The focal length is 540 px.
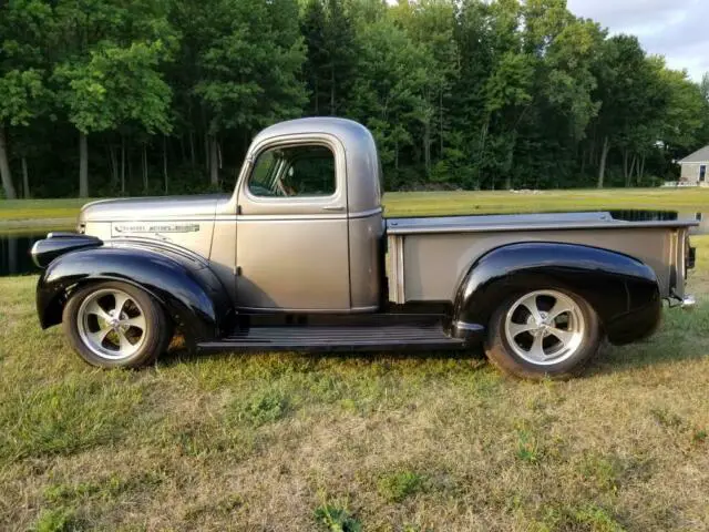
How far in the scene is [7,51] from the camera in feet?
85.2

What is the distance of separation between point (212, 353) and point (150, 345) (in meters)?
0.47

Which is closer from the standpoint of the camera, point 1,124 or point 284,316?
point 284,316

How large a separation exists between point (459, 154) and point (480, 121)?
17.6ft

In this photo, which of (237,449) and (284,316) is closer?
(237,449)

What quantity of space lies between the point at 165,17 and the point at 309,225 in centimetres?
3164

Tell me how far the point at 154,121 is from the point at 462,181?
30930 mm

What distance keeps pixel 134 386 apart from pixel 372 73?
152 feet

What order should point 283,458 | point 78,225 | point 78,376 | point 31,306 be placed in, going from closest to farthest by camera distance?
point 283,458, point 78,376, point 78,225, point 31,306

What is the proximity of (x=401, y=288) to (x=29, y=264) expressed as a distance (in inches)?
384

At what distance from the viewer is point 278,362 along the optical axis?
4375mm

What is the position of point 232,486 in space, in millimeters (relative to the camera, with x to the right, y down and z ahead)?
(-613, 1100, 2707)

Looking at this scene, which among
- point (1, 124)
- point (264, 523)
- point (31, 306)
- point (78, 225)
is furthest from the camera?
point (1, 124)

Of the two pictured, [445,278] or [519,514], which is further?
[445,278]

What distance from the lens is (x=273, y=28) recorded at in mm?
37781

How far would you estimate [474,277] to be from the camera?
151 inches

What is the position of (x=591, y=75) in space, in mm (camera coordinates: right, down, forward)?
(24661, -19809, 56406)

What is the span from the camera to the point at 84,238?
459 centimetres

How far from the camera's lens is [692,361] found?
14.3 ft

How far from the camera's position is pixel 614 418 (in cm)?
340

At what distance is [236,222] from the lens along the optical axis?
169 inches

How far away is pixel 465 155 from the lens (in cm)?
5294

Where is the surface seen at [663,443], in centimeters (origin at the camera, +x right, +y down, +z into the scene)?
(176, 102, 309)
